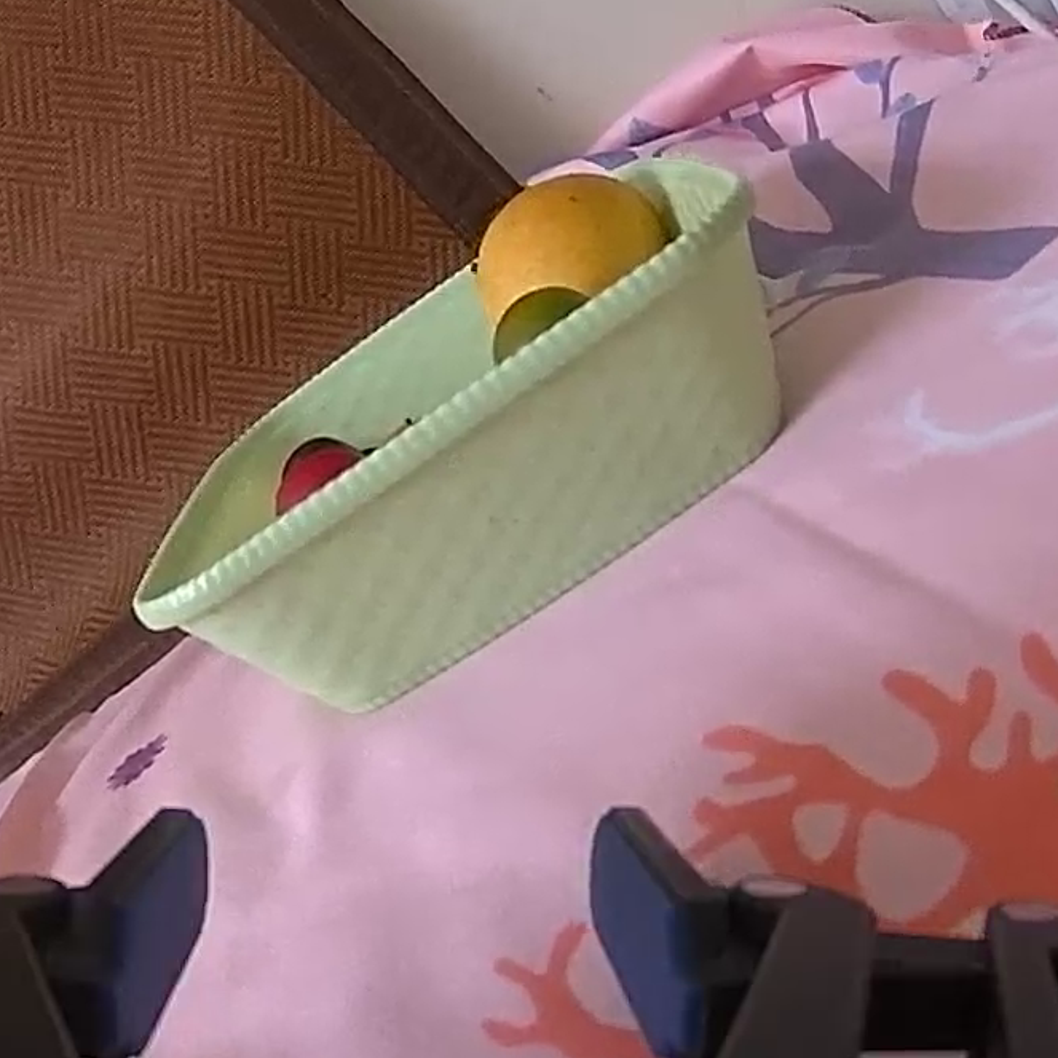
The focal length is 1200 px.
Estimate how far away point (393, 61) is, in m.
0.495
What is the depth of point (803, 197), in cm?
37.5
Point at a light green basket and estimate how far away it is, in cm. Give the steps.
Position in the image: (530, 469)
Edges: (207, 639), (753, 267)
Size in the image = √((753 − 207)² + (639 − 267)²) = 661 px
Actual size ≈ 14.6 cm
Depth = focal length × actual size / size in the image = 1200 × 14.6 / 661 = 26.5 cm
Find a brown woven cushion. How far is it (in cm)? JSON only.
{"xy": [86, 173], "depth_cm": 50.3}
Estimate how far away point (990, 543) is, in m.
0.180
